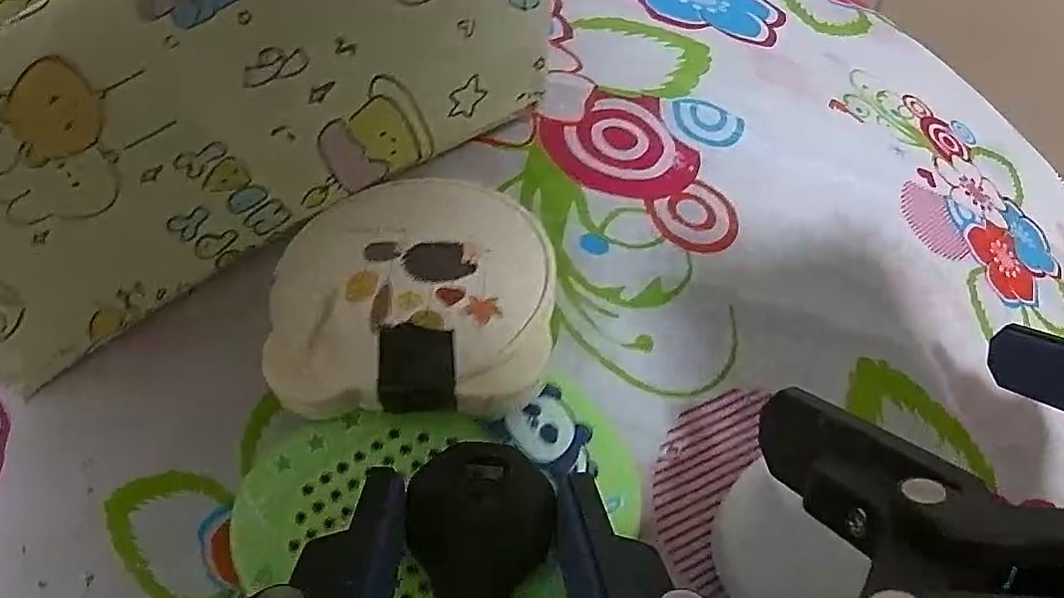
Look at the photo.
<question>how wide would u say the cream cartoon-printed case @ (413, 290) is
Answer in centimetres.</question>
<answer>Around 7.2 centimetres across.</answer>
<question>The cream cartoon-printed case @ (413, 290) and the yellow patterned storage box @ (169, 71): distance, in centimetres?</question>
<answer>7.7 centimetres</answer>
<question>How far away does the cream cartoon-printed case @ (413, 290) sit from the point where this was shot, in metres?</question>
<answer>Roughly 0.149 metres from the viewpoint.</answer>
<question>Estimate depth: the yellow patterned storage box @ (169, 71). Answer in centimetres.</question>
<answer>Maybe 10.7 centimetres.</answer>
